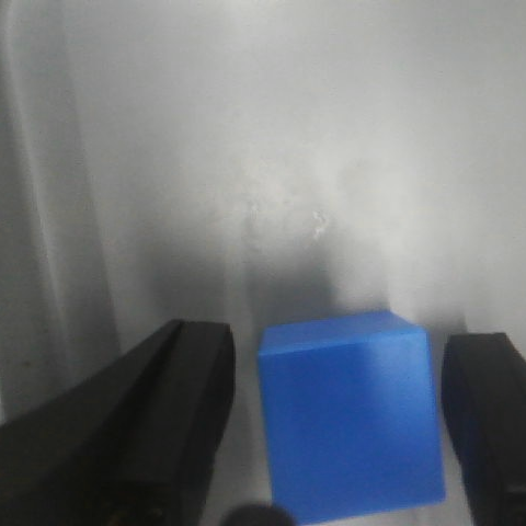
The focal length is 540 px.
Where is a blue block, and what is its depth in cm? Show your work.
Position in the image: (350, 399)
Endpoints: (265, 426), (435, 407)
Size in the image = √((435 − 265)² + (426 − 407)²) = 171 px
Physical size ≈ 3.4 cm
Depth = focal length × physical size ÷ size in the image = 540 × 3.4 ÷ 171 = 10.7 cm
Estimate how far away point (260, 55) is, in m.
0.14
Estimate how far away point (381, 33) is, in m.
0.14
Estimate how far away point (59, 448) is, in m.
0.07
